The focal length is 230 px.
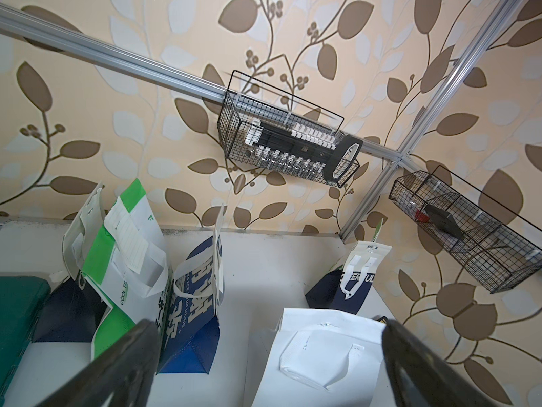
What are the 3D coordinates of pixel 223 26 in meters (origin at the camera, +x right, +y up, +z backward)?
(-0.103, 0.355, -0.484)

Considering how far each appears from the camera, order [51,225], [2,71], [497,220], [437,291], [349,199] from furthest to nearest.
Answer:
[349,199]
[437,291]
[497,220]
[51,225]
[2,71]

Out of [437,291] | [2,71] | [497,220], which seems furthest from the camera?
[437,291]

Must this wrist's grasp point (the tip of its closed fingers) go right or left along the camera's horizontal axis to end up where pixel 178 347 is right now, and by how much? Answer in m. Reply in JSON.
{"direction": "left", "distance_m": 0.160}

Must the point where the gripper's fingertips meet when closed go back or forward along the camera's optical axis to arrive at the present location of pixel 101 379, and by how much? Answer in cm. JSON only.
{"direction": "back", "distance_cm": 2.9}

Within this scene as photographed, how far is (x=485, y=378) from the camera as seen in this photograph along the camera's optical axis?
64.7 cm

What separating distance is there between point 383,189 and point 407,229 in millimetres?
183

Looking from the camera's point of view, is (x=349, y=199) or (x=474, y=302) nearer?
(x=474, y=302)

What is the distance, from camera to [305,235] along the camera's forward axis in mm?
1002

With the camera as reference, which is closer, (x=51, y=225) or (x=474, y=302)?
(x=51, y=225)

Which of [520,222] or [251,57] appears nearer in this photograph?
[251,57]

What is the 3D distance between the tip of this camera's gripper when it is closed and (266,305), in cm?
58.6

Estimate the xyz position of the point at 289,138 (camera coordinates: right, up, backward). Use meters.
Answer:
(0.041, 0.138, -0.515)

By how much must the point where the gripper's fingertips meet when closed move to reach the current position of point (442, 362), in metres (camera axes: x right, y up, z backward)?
(0.054, 0.004, 0.024)

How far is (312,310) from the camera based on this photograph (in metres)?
0.393

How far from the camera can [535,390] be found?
569mm

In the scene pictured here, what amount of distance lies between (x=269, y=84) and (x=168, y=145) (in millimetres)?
297

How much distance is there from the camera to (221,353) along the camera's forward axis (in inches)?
19.92

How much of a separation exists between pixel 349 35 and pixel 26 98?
73.5 cm

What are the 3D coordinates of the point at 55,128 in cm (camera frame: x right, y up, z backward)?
(-47.1, 15.3, -49.0)

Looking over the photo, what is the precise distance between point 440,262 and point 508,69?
0.573 m

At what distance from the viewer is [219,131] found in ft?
1.940

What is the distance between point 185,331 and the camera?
0.397 m

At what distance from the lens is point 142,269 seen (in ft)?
1.351

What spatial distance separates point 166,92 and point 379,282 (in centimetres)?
98.3

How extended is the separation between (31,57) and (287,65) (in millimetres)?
520

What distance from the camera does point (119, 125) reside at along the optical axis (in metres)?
0.529
